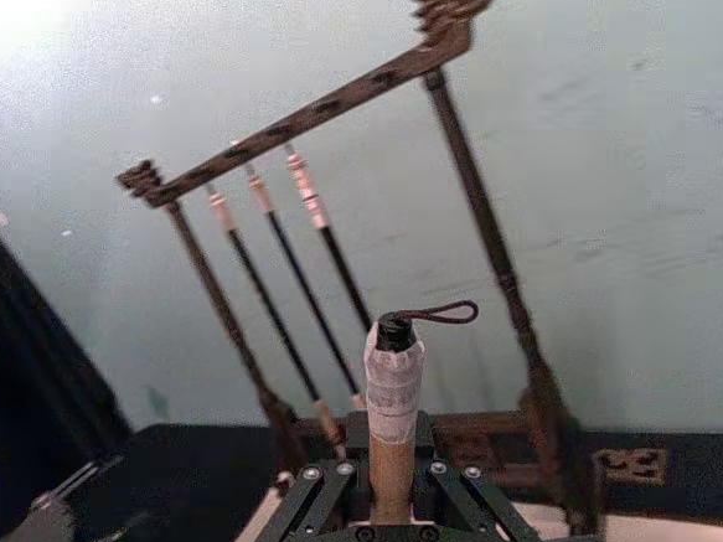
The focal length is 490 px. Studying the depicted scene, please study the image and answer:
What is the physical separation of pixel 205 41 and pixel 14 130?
0.438 meters

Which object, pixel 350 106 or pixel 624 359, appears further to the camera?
pixel 624 359

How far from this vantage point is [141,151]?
59.1cm

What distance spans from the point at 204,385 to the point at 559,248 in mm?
589

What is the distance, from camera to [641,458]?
0.379 meters

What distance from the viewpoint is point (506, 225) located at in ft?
1.297

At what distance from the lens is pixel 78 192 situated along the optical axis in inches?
27.68

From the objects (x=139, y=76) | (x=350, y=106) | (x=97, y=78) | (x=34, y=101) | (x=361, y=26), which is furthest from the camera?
(x=34, y=101)

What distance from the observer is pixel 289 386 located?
645 millimetres

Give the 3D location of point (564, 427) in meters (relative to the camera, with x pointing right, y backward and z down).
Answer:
(0.130, -0.308, 0.100)

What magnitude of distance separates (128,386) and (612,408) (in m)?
0.823

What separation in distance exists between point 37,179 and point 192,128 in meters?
0.381

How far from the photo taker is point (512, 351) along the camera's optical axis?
447 mm

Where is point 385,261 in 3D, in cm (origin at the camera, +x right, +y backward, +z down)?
(2.3, -47.6, -1.0)

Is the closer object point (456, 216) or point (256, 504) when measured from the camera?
point (456, 216)

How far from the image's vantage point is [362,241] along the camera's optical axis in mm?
478

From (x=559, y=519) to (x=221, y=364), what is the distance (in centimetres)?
49.9

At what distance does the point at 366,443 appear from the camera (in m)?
0.143

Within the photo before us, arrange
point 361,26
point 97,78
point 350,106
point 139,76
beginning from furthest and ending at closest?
1. point 97,78
2. point 139,76
3. point 361,26
4. point 350,106

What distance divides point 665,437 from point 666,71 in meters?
0.283

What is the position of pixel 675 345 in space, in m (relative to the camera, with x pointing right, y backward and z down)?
(0.240, -0.368, 0.057)

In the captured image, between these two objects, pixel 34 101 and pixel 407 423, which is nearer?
pixel 407 423

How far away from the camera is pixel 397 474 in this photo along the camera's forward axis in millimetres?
133
